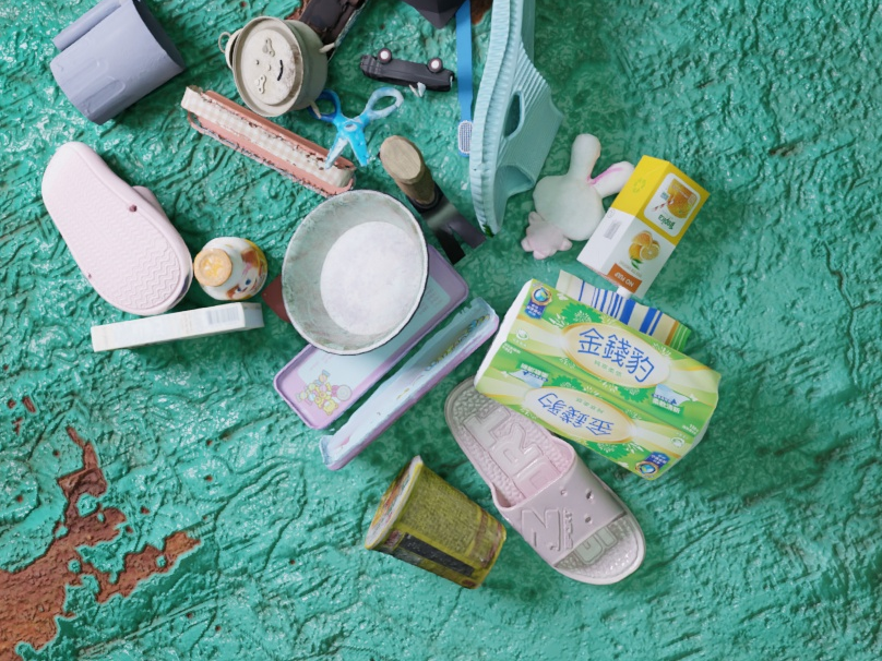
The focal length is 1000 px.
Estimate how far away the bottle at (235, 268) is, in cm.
95.7
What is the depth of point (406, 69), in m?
0.954
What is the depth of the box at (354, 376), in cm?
96.1
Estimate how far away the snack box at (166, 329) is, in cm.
97.6
